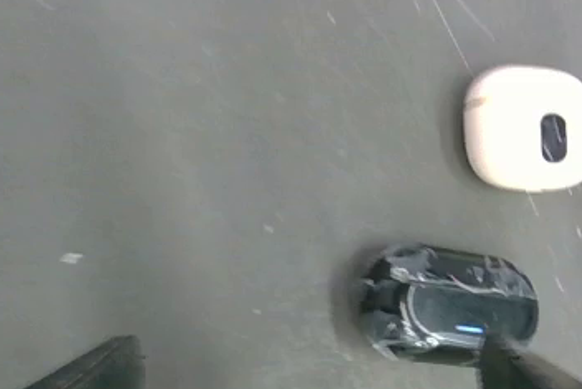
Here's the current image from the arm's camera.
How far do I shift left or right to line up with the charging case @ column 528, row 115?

Right: 7.8 centimetres

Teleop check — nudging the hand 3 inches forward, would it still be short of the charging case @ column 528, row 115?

Yes

